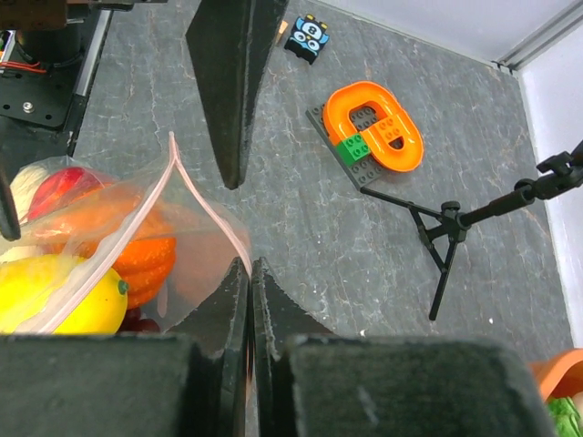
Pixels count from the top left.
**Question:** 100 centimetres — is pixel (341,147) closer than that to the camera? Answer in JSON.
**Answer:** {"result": true}

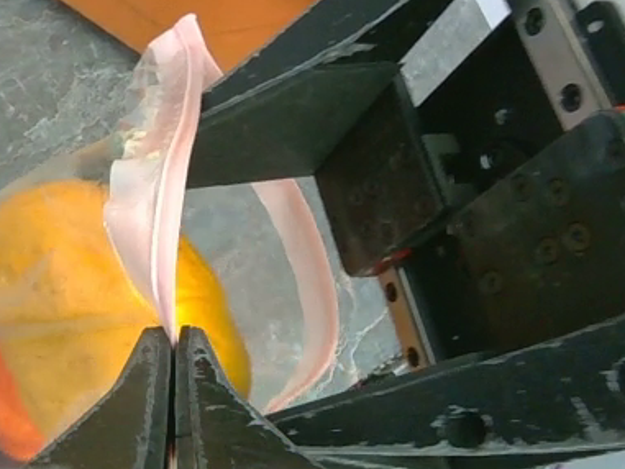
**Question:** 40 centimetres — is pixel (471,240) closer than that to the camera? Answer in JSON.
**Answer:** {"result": true}

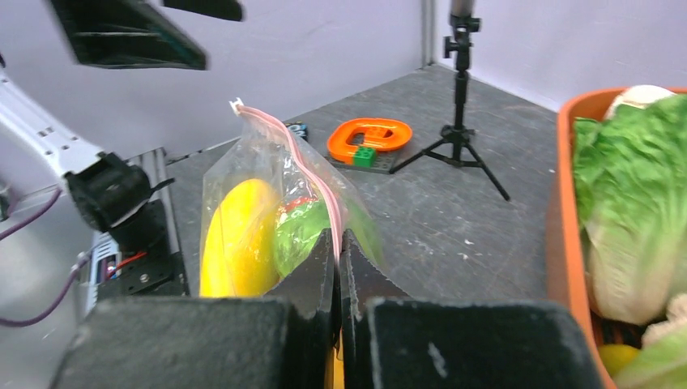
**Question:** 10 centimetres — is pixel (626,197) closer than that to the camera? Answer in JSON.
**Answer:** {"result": false}

